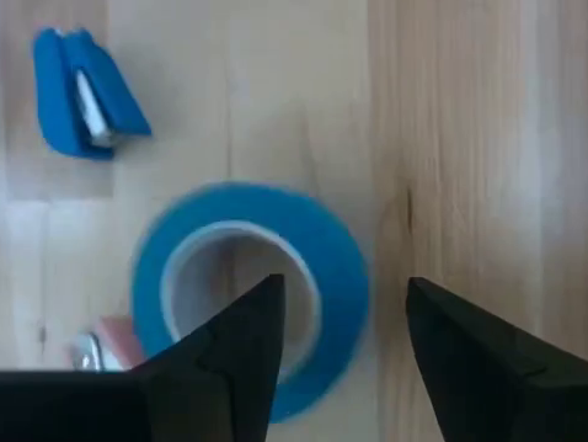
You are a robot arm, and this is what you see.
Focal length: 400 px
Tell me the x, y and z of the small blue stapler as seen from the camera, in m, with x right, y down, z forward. -0.066, -0.033, 0.121
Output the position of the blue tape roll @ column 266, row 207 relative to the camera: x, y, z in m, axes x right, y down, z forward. -0.011, -0.004, 0.106
